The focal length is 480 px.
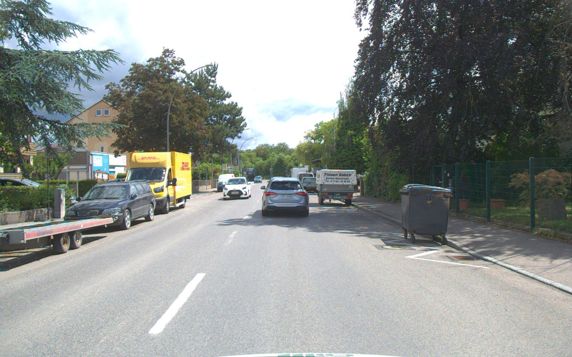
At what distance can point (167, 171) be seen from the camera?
2192cm

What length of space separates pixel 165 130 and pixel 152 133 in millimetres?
1381

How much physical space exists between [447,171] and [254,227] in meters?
10.2

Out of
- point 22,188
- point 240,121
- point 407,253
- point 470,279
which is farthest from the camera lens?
point 240,121

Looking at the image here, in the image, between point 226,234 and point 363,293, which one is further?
point 226,234

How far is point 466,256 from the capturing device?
31.2 ft

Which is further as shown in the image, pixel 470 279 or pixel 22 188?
pixel 22 188

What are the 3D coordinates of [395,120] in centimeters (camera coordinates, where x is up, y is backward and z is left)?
(213, -1967, -429)

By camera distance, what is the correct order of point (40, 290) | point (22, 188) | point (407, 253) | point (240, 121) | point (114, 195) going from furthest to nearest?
point (240, 121) → point (22, 188) → point (114, 195) → point (407, 253) → point (40, 290)

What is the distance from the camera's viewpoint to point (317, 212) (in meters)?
20.0

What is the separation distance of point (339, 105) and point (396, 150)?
22695 mm

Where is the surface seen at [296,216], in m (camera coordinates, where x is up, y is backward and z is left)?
(-1.49, -18.45, -0.24)

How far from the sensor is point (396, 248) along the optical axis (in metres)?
10.4

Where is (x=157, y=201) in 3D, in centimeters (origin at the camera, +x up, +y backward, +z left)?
(-97, -1859, 515)

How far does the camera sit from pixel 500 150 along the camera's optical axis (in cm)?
2090

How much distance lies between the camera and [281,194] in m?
17.3

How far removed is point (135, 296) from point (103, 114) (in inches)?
2715

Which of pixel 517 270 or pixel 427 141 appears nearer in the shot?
pixel 517 270

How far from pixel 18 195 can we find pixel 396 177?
1725 centimetres

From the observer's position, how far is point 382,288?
6.70m

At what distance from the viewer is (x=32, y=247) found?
30.9ft

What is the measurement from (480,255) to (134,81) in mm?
36959

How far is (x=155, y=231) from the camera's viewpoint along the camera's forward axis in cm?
1402
